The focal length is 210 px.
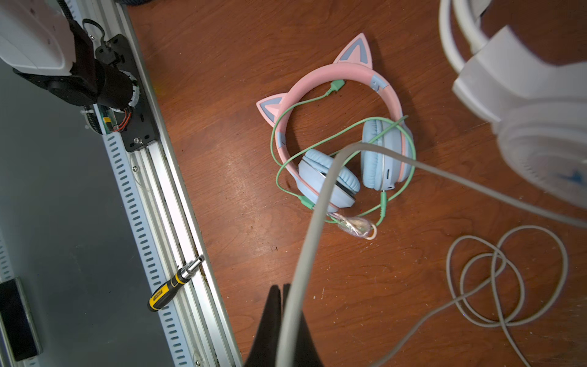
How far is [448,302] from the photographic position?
29.6 centimetres

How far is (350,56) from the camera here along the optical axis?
28.3 centimetres

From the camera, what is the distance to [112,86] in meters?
0.331

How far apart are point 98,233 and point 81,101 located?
25.0 centimetres

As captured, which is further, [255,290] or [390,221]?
[255,290]

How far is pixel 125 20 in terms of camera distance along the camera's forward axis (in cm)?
38.9

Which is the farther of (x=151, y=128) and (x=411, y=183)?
(x=151, y=128)

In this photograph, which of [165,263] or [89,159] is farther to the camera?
[89,159]

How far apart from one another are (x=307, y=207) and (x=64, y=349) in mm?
591

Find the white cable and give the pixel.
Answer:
(304, 253)

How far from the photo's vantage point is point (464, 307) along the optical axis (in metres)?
0.291

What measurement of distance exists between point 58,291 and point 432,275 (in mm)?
710

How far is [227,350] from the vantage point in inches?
14.46

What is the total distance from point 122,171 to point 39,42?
23.2 cm

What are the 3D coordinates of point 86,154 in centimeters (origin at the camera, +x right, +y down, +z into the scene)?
(-39.1, -4.5, 41.6)

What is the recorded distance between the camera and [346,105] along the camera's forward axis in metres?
0.316

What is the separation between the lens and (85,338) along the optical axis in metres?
0.424

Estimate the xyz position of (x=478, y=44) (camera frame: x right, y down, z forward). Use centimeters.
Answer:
(12.2, -7.8, 12.7)
